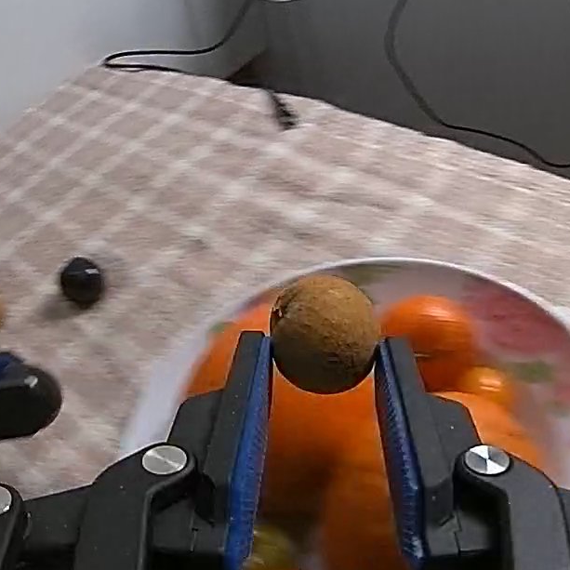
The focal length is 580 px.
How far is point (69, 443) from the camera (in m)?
0.219
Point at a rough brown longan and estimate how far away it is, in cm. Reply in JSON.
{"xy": [325, 333], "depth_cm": 11.5}
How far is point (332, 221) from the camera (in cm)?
30.4
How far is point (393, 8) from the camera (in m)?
0.590
